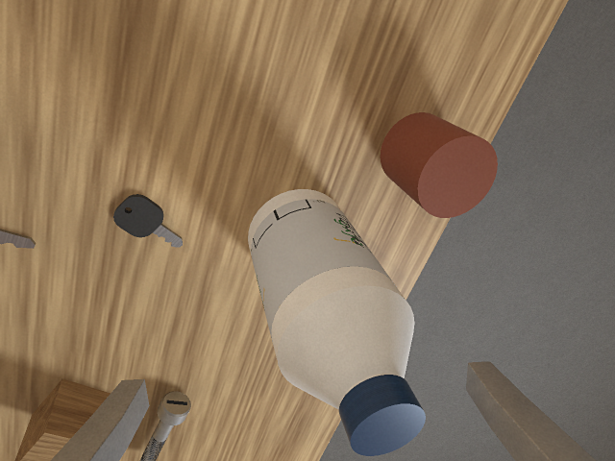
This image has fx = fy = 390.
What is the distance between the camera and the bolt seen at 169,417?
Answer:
Judging by eye, the bolt seen at 169,417 is 29.1 cm from the camera.
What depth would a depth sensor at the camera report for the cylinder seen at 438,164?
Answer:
The distance between the lens and the cylinder seen at 438,164 is 20.7 cm.
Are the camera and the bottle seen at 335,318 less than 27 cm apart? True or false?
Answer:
True
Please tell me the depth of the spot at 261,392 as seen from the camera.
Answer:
Along the camera's viewing axis, the spot at 261,392 is 33.7 cm out.
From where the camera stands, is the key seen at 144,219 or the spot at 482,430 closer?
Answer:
Between the key seen at 144,219 and the spot at 482,430, the lens is nearest to the key seen at 144,219.
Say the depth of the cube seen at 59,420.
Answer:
The cube seen at 59,420 lies at roughly 25.3 cm from the camera.
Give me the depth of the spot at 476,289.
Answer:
The spot at 476,289 is at a depth of 131.0 cm.
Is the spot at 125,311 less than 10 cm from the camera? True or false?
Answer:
False
